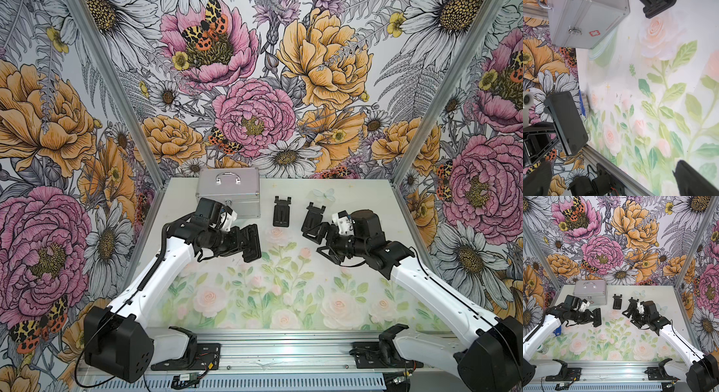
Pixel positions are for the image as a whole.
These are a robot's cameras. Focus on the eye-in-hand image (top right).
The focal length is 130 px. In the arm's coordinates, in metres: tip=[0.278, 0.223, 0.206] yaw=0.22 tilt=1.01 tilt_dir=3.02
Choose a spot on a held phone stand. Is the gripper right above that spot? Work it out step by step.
Held phone stand: at (568, 123)
Going straight down, the gripper lands at: (718, 113)
Offset right in the image ≈ -0.167 m
Offset up in the image ≈ -0.030 m
Image right, in the arm's axes = (cos(yaw), sin(yaw)) = (cos(0.22), sin(0.22)) = (0.976, 0.218)
Image up, in the arm's axes = (-sin(yaw), cos(yaw)) = (-0.218, 0.976)
Move = offset right · image right + offset up · image up = -0.167 · (0.976, 0.218) + (-0.030) · (-0.218, 0.976) = (-0.156, -0.066) m
Goal = tip + move = (0.278, 0.223) + (-0.156, -0.066) = (0.122, 0.157) m
Distance to move = √((-0.156)² + (-0.066)²) = 0.169 m
Lined up (within 0.02 m)? 0.169 ≥ 0.02, so no
